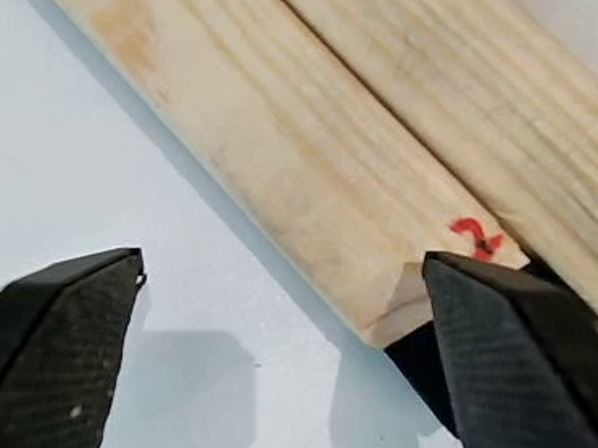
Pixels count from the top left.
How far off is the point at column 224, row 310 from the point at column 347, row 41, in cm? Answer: Estimated: 6.7 cm.
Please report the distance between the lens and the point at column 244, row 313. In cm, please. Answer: The point at column 244, row 313 sits about 11.2 cm away.
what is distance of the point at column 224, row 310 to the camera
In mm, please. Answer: Estimated at 112 mm.
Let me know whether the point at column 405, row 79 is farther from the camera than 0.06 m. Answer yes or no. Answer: yes
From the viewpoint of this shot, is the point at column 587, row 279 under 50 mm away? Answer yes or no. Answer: no
